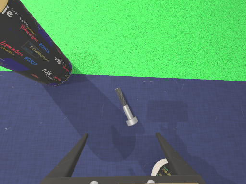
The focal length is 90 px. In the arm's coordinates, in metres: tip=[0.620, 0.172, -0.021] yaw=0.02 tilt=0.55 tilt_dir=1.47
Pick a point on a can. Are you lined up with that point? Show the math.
Can: at (29, 46)
Spot straight below the gripper: (119, 127)
Offset right in the picture ≈ -0.096 m
Offset up in the picture ≈ 0.091 m
Picture right, in the arm's axes = (cos(yaw), sin(yaw)) = (cos(0.02), sin(0.02)) = (1.000, 0.020)
Picture up, in the arm's axes = (-sin(yaw), cos(yaw)) = (-0.020, 1.000)
Move = offset right × picture right + offset up × picture up = -0.096 × (1.000, 0.020) + 0.091 × (-0.020, 1.000) = (-0.098, 0.089) m
Target = tip + move = (0.620, 0.172) + (-0.098, 0.089) = (0.522, 0.261) m
Length of the move = √((-0.098)² + 0.089²) = 0.132 m
Lined up (within 0.02 m)? 0.132 ≥ 0.02, so no
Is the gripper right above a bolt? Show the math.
Bolt: at (126, 109)
Spot straight below the gripper: (119, 127)
Offset right in the picture ≈ 0.012 m
Offset up in the picture ≈ 0.032 m
Picture right, in the arm's axes = (cos(yaw), sin(yaw)) = (cos(0.02), sin(0.02)) = (1.000, 0.020)
Picture up, in the arm's axes = (-sin(yaw), cos(yaw)) = (-0.020, 1.000)
Move = offset right × picture right + offset up × picture up = 0.012 × (1.000, 0.020) + 0.032 × (-0.020, 1.000) = (0.011, 0.032) m
Target = tip + move = (0.620, 0.172) + (0.011, 0.032) = (0.631, 0.204) m
Length of the move = √(0.011² + 0.032²) = 0.034 m
Lined up (within 0.02 m)? 0.034 ≥ 0.02, so no
